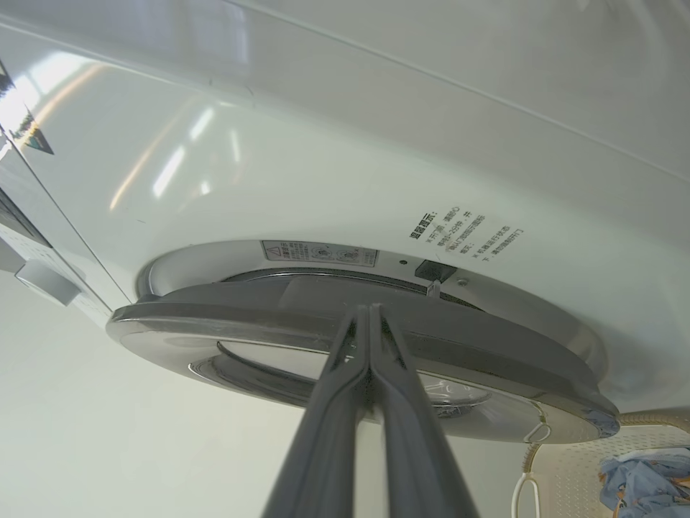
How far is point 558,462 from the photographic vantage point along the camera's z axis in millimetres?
500

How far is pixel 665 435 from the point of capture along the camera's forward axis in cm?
37.6

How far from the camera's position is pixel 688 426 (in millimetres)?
333

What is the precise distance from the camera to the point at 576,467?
49.5 cm

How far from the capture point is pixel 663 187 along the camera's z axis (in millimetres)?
184

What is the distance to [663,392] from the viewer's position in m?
0.30
